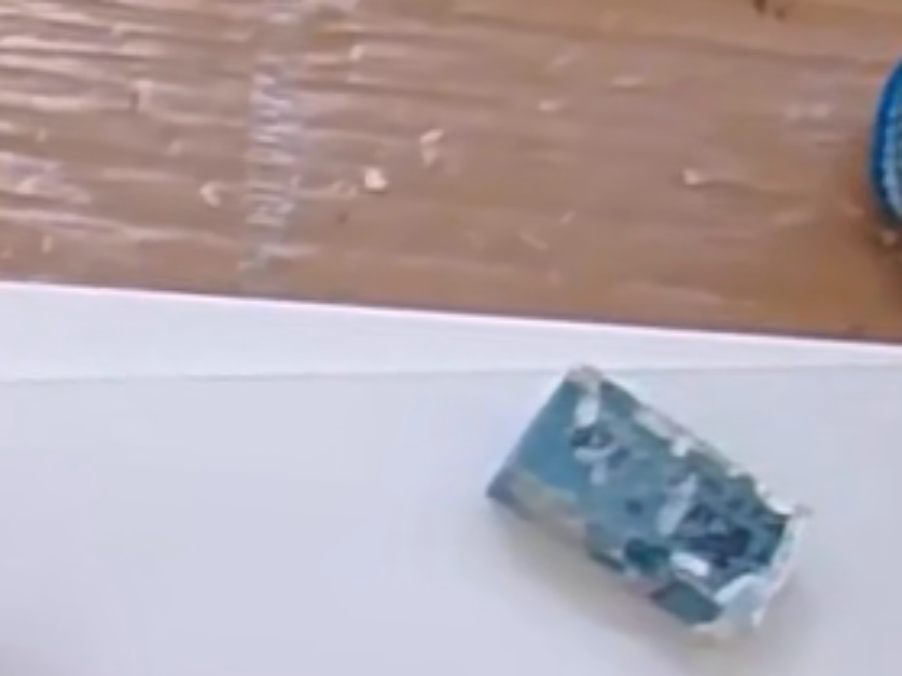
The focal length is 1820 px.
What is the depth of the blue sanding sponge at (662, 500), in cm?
33.1
